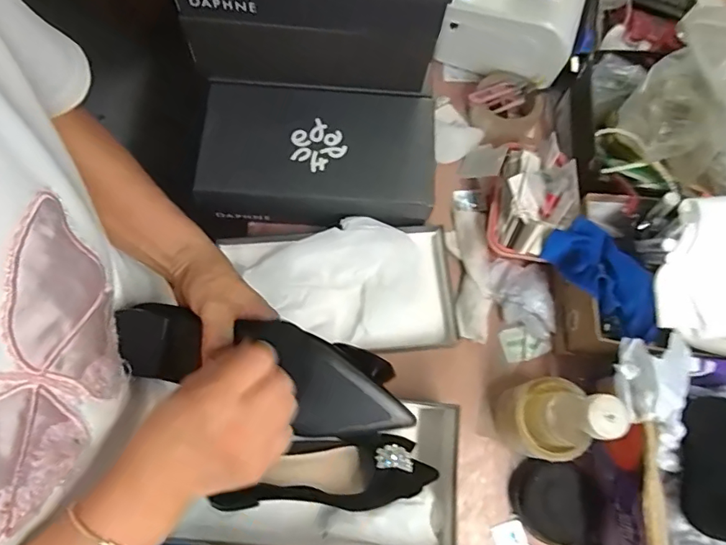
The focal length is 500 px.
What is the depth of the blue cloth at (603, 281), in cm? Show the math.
Opposite edges: (553, 230), (656, 335)
True size ~ 17.3 cm
Apparent size = sqrt((656 - 553)**2 + (335 - 230)**2) = 147 px
Depth = focal length * true size / apparent size = 500 * 17.3 / 147 = 58.8 cm
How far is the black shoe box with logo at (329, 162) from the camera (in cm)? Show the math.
Opposite edges: (199, 150), (435, 166)
True size ~ 31.9 cm
Apparent size = sqrt((435 - 199)**2 + (166 - 150)**2) = 237 px
Depth = focal length * true size / apparent size = 500 * 31.9 / 237 = 67.3 cm
